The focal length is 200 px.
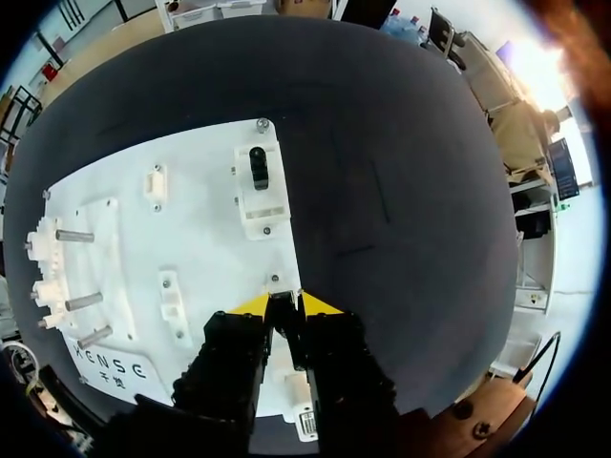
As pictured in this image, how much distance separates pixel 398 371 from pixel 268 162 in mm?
221

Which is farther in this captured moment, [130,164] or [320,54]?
[320,54]

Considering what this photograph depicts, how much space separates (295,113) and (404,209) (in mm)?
124

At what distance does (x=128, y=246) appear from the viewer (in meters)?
0.117

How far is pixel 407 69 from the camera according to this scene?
19.1 centimetres

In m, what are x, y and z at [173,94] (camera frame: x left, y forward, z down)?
(0.116, 0.139, -0.123)

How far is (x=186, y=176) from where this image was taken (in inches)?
5.11

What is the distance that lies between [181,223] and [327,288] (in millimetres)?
114

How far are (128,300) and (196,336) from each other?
64mm

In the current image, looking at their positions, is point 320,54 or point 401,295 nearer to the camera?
point 401,295

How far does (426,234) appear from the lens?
0.520 ft

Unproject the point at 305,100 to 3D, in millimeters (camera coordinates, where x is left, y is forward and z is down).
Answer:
(-10, 156, -109)

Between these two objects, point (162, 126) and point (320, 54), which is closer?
point (162, 126)

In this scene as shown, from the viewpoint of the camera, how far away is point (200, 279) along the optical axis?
124mm

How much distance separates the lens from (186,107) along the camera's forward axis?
0.458ft

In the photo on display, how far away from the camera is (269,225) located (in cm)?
13.1

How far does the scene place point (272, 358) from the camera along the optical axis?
0.393ft
